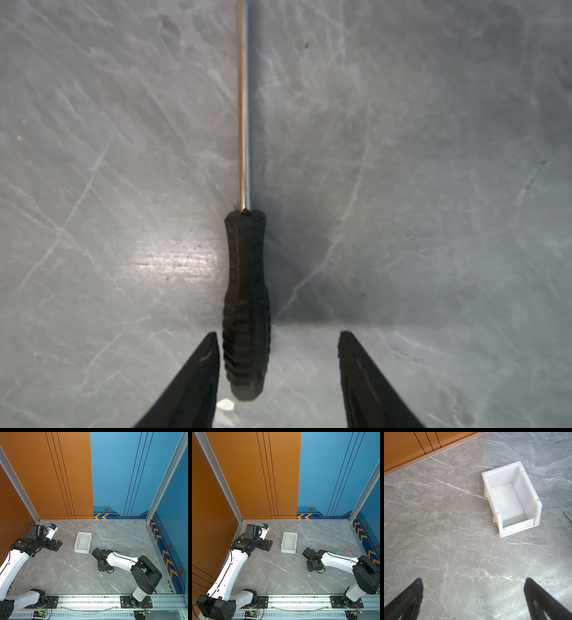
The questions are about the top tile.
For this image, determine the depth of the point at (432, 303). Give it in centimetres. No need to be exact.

roughly 11 cm

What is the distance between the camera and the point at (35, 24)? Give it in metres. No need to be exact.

roughly 0.08 m

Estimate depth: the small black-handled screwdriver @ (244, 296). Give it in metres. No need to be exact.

roughly 0.09 m

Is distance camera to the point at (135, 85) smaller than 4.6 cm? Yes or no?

no

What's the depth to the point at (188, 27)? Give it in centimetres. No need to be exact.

roughly 8 cm

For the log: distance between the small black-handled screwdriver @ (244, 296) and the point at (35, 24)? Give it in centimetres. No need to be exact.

roughly 11 cm

